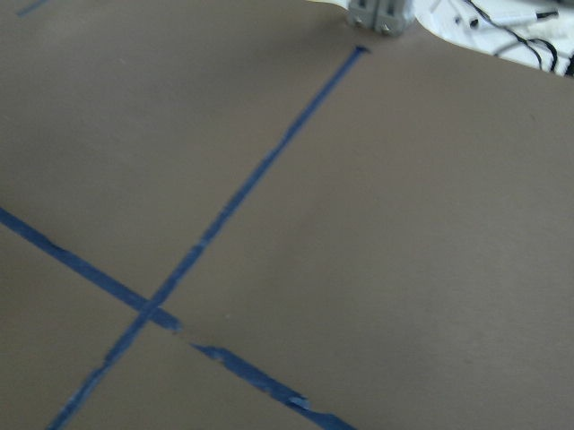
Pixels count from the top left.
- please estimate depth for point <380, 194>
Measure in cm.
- That's 34.1 centimeters.
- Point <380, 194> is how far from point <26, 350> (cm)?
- That's roughly 28.1 centimeters.
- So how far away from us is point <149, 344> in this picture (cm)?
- Its depth is about 27.6 centimeters.
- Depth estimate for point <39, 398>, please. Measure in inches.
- Point <39, 398> sits about 10.2 inches away.
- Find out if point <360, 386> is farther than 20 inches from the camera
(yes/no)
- no
